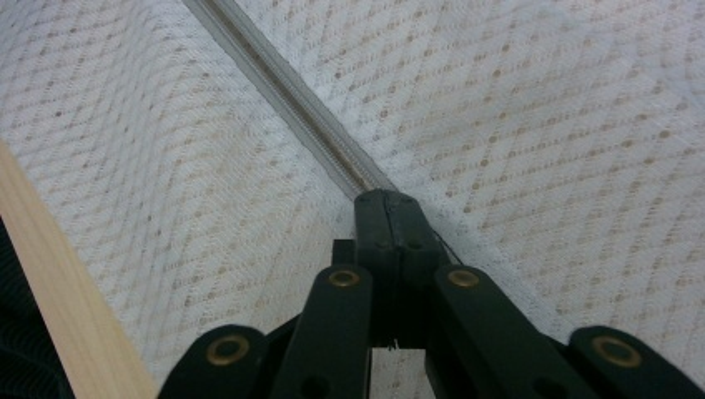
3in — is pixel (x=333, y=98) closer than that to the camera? no
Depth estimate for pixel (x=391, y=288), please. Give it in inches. 3in
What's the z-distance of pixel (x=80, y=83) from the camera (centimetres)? 15cm
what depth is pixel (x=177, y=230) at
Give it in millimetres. 109mm
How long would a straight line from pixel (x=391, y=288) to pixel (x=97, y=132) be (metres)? 0.14m
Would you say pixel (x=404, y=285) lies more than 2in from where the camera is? yes
